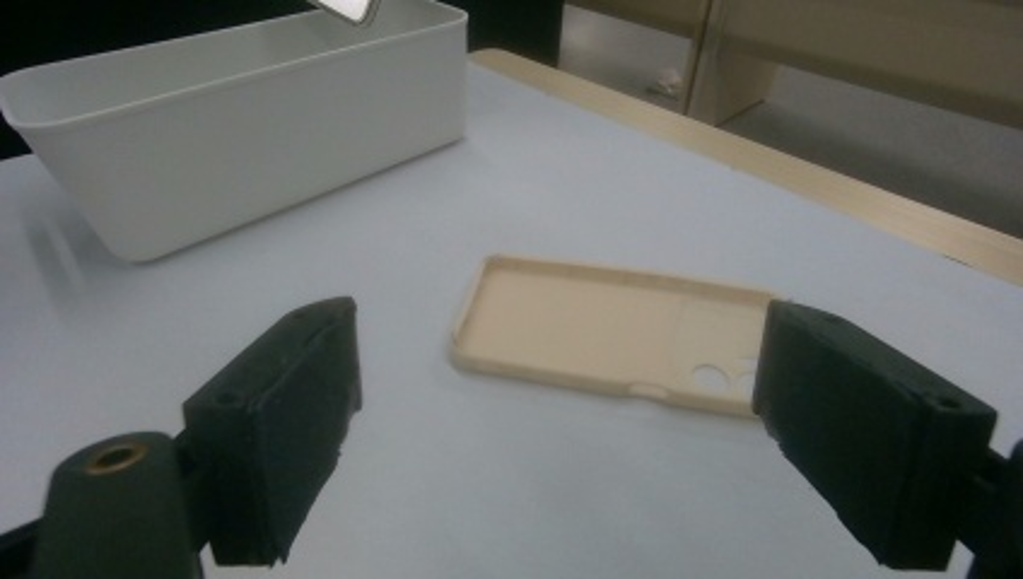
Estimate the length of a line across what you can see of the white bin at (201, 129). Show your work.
Physical size ≈ 25.6 cm
Edges: (51, 171), (465, 88)
Size in the image = √((465 - 51)² + (171 - 88)²) = 422 px
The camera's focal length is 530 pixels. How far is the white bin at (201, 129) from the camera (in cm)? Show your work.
Distance from the camera = focal length × physical size / size in the image = 530 × 25.6 / 422 = 32.2 cm
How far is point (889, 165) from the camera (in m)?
1.740
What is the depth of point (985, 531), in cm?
6.1
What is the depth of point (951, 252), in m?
0.355
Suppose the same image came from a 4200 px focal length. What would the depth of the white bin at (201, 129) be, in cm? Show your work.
Distance from the camera = focal length × physical size / size in the image = 4200 × 25.6 / 422 = 254.8 cm
